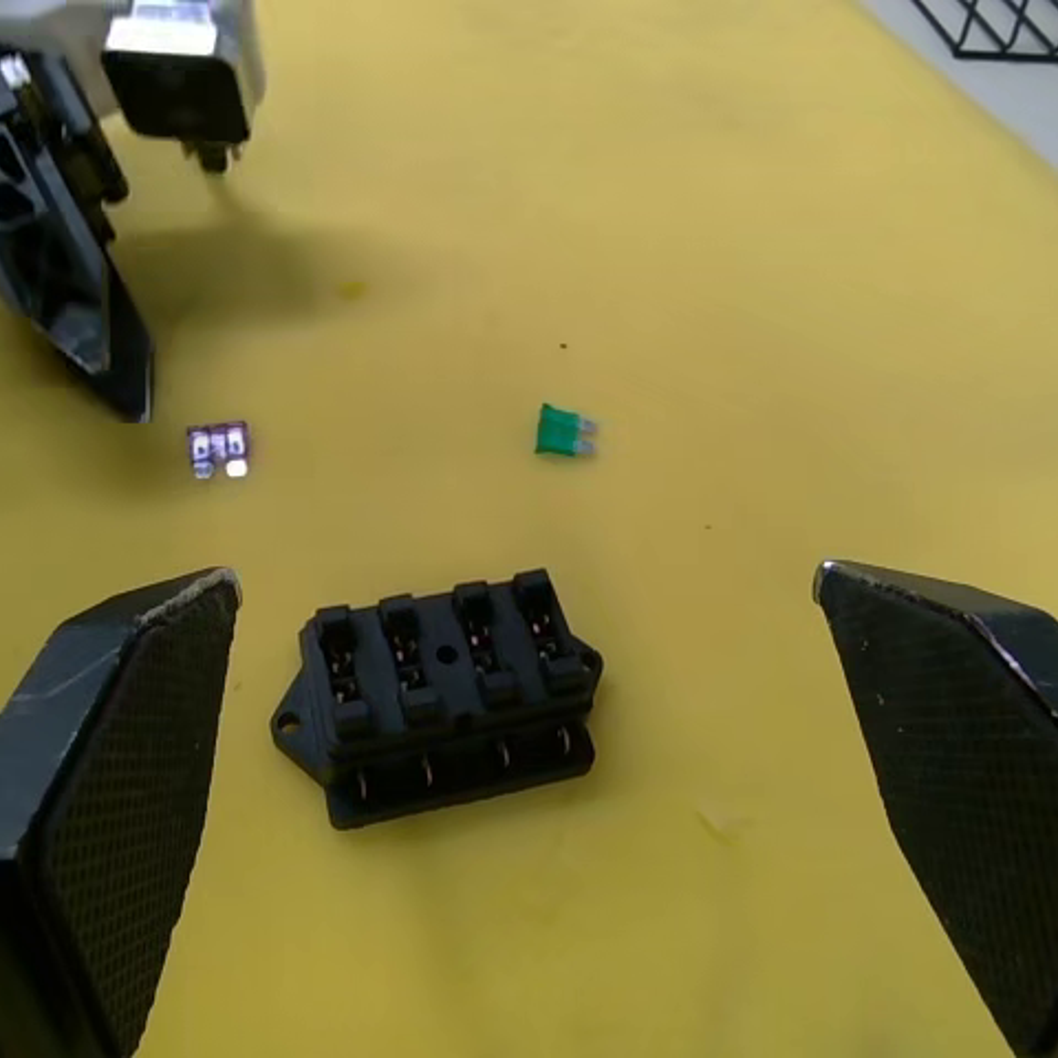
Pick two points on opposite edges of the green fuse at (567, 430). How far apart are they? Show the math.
Physical size ≈ 1.8 cm
Endpoints: (538, 428), (593, 433)
Size in the image = √((593 - 538)² + (433 - 428)²) = 55 px
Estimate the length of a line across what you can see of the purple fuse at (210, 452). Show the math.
Physical size ≈ 1.7 cm
Endpoints: (190, 455), (249, 448)
Size in the image = √((249 - 190)² + (455 - 448)²) = 59 px
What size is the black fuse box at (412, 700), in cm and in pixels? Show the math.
Physical size ≈ 8.3 cm
Endpoints: (272, 733), (601, 658)
Size in the image = √((601 - 272)² + (733 - 658)²) = 337 px
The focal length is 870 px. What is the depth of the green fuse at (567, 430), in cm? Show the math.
Depth = focal length × physical size / size in the image = 870 × 1.8 / 55 = 28.5 cm
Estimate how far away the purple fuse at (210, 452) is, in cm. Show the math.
Depth = focal length × physical size / size in the image = 870 × 1.7 / 59 = 25.1 cm
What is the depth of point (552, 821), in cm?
19.7
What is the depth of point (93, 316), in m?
0.24
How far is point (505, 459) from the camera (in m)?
0.26
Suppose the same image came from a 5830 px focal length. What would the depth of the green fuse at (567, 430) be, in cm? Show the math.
Depth = focal length × physical size / size in the image = 5830 × 1.8 / 55 = 190.8 cm
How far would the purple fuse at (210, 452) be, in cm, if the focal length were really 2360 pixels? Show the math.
Depth = focal length × physical size / size in the image = 2360 × 1.7 / 59 = 68.0 cm
